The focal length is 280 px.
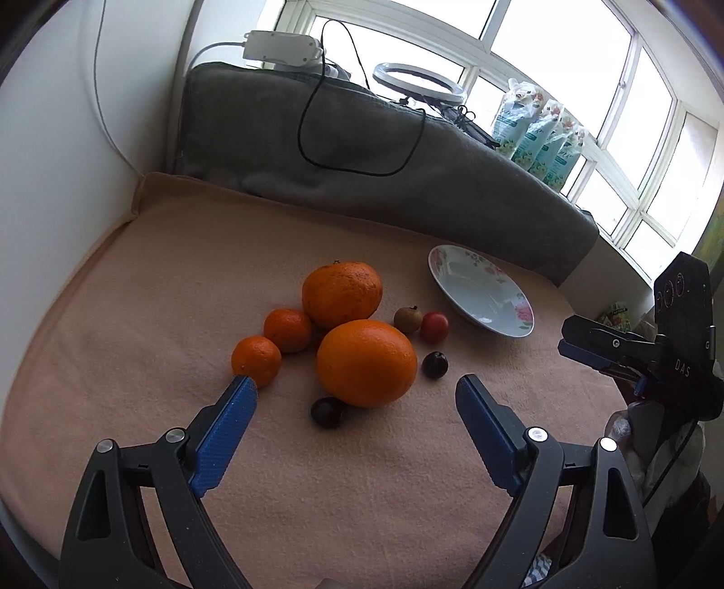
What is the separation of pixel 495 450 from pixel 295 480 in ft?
0.437

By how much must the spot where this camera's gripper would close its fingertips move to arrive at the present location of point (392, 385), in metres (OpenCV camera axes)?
(0.024, 0.022, 0.051)

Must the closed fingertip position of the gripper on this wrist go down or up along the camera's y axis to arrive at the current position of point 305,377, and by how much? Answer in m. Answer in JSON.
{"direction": "down", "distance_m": 0.026}

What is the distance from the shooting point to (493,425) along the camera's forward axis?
76 millimetres

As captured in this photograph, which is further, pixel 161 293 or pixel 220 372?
pixel 161 293

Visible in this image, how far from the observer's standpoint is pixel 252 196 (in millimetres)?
358

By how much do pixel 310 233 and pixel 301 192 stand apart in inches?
2.55

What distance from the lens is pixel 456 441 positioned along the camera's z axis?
0.672 feet

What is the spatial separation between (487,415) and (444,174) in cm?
35.9

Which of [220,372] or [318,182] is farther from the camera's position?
[318,182]

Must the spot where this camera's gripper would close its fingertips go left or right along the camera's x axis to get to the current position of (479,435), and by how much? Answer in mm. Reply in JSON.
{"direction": "right", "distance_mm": 44}

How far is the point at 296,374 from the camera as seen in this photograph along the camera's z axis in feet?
0.691

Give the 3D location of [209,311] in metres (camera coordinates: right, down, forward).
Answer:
(-0.131, 0.009, 0.222)

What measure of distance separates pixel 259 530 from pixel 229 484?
35 mm

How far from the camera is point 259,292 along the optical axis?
10.20 inches

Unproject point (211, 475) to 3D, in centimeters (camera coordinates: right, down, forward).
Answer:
(-4.4, 5.3, 6.3)

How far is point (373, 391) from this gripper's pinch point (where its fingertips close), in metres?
0.056

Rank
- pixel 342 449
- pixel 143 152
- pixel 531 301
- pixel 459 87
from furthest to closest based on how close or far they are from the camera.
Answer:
pixel 459 87 > pixel 531 301 > pixel 143 152 > pixel 342 449

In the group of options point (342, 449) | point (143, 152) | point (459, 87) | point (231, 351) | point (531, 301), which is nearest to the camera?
point (342, 449)

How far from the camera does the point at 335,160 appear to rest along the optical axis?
34.0 cm

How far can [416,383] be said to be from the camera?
0.787 ft

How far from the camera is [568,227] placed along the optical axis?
43.7 cm

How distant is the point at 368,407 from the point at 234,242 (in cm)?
23.3

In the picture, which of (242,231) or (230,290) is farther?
(242,231)

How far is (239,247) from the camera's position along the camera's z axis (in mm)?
294

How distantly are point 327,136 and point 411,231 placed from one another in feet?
0.644

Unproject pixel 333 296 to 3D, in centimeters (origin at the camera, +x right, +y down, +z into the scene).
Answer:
(-1.8, -0.4, 21.6)
